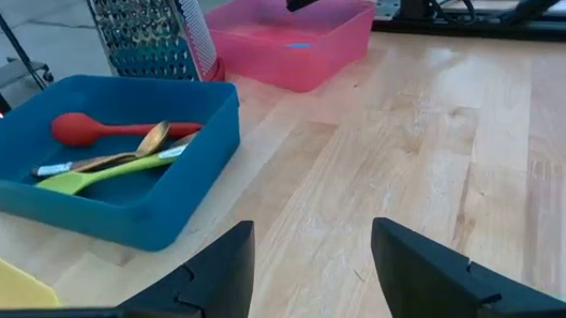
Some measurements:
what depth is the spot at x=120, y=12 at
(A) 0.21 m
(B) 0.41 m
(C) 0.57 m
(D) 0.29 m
B

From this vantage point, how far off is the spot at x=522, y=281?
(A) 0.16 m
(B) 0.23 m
B

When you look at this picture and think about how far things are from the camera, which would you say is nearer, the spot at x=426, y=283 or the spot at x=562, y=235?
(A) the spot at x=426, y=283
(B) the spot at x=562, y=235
A

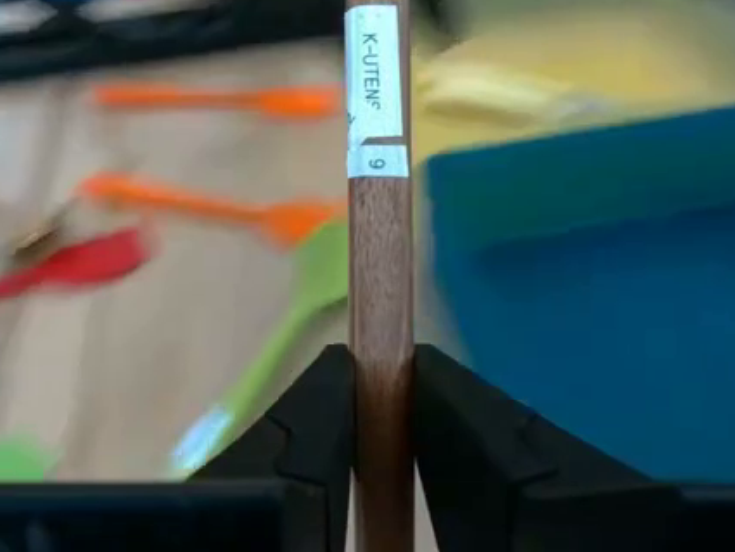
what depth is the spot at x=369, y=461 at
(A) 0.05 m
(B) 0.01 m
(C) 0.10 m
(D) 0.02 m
C

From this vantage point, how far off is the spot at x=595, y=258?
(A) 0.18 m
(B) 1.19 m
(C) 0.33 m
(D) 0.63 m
C

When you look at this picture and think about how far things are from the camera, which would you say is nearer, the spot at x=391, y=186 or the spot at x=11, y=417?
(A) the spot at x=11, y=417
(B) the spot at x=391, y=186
B

